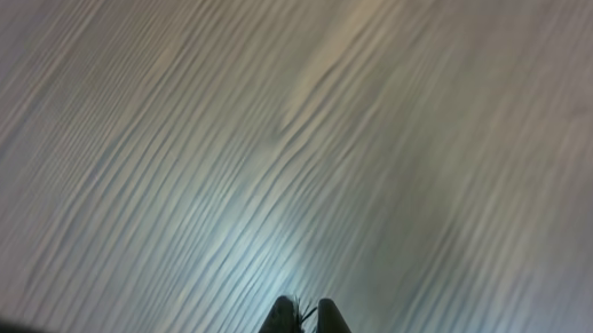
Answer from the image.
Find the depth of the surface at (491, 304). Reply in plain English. About 280 mm from the camera.
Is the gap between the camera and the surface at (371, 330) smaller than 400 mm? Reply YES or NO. YES
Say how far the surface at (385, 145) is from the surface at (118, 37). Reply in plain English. I get 260 mm.
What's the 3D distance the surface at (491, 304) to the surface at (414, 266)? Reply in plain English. Best guess: 66 mm.
